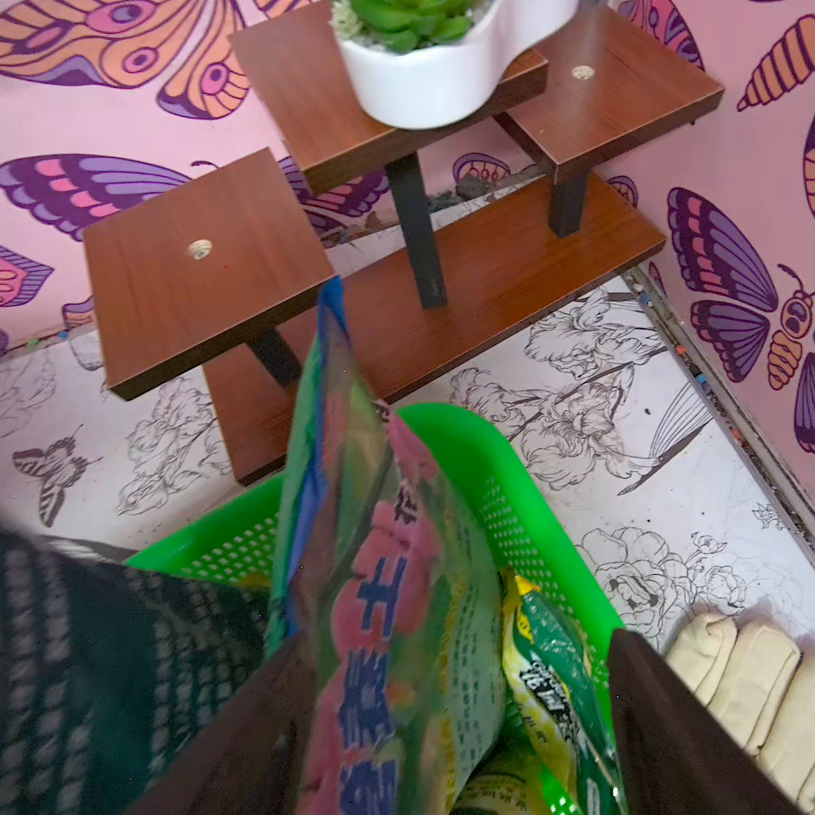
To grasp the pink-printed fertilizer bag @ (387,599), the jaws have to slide left.
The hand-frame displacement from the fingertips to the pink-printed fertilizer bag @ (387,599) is 29 millimetres left, 51 millimetres down and 59 millimetres forward.
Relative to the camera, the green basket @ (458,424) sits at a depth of 314 millimetres.
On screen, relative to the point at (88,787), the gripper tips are higher.
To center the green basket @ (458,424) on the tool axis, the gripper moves 6 millimetres left and 66 millimetres down.
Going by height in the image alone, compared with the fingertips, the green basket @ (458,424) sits higher.
